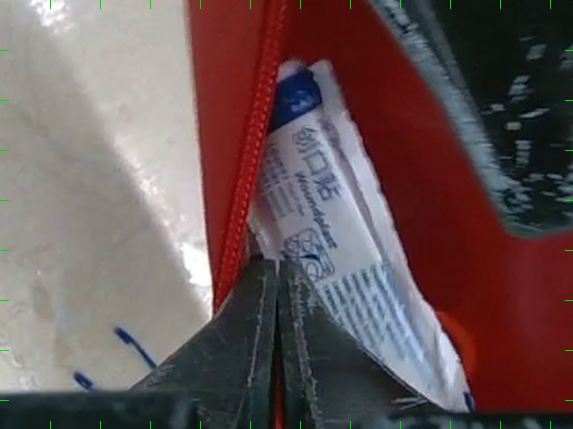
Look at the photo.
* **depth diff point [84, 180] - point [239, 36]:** 20.6 centimeters.
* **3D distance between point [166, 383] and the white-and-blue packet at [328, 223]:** 6.2 centimeters.
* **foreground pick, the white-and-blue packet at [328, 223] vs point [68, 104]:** The white-and-blue packet at [328, 223].
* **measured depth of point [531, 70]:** 9.5 centimeters.
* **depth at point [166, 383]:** 8.3 centimeters.
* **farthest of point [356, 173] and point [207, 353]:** Point [356, 173].
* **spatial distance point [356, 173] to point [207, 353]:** 5.7 centimeters.
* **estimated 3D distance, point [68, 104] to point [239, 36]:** 22.5 centimeters.
